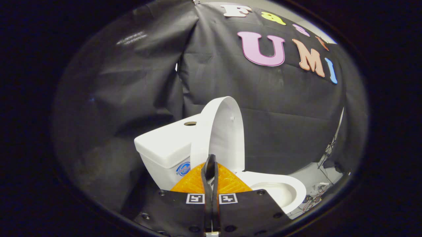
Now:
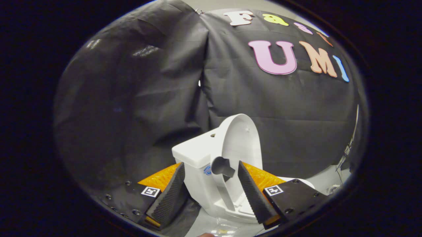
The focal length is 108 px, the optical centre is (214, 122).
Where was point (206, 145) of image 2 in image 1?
[177, 137]
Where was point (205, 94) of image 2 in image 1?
[181, 79]
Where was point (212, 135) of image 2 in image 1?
[186, 124]
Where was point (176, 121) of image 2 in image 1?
[143, 105]
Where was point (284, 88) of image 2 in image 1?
[268, 79]
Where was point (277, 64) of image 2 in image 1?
[264, 55]
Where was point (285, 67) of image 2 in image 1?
[272, 59]
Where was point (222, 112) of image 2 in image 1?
[198, 100]
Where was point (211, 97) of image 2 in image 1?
[188, 82]
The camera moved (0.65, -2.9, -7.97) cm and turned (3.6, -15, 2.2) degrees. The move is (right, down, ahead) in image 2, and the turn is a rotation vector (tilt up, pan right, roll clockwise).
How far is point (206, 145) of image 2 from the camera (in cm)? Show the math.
Same point in image 1: (177, 137)
Lens distortion: too large to triangulate
Estimated depth ≈ 30.6 cm
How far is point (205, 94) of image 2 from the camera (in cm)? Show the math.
Same point in image 1: (181, 79)
Lens distortion: too large to triangulate
Estimated depth ≈ 67.7 cm
